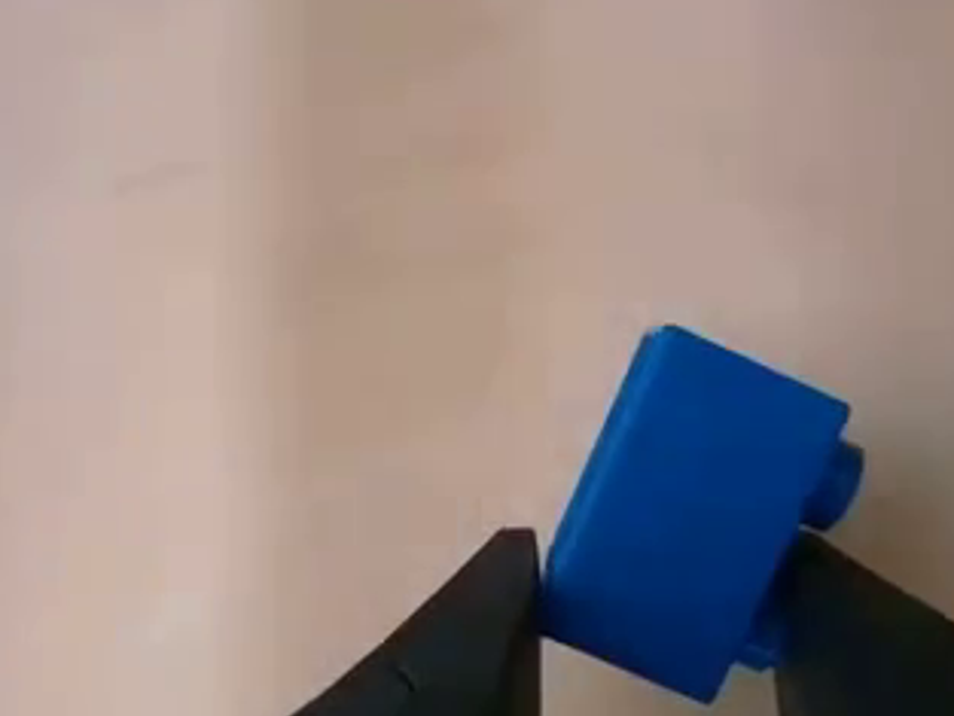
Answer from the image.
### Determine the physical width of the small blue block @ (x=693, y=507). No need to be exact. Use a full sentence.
The physical width of the small blue block @ (x=693, y=507) comes out to 2 cm.

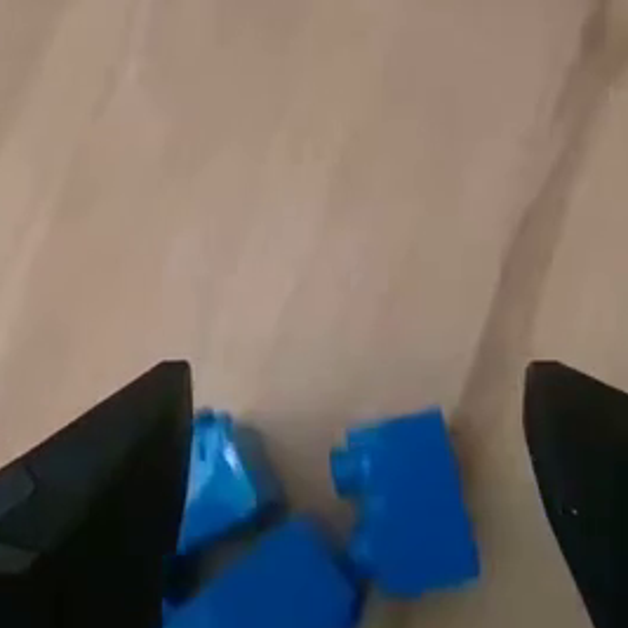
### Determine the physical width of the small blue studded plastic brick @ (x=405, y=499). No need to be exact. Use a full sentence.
The physical width of the small blue studded plastic brick @ (x=405, y=499) comes out to 2 cm.

